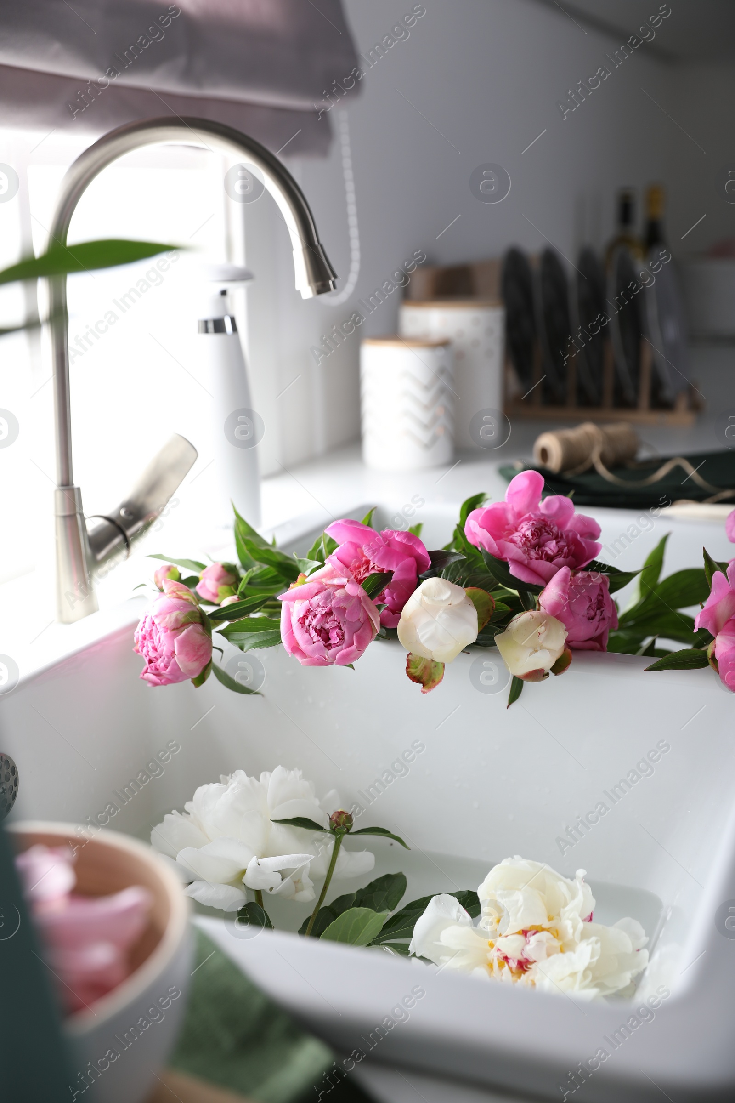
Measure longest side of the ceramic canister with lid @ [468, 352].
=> around 0.16 m
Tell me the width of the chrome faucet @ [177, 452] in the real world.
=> 0.20 m or so.
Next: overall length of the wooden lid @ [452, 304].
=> It's 0.11 m long.
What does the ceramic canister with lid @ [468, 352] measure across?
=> About 0.11 m across.
